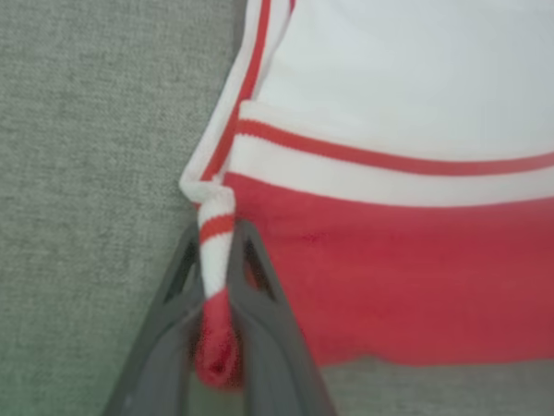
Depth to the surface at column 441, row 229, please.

About 13.0 centimeters.

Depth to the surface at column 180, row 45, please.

About 12.9 centimeters.

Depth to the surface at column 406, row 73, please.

About 15.1 centimeters.

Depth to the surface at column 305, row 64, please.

About 13.9 centimeters.

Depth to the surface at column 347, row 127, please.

About 13.4 centimeters.

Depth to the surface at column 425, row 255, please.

About 12.8 centimeters.

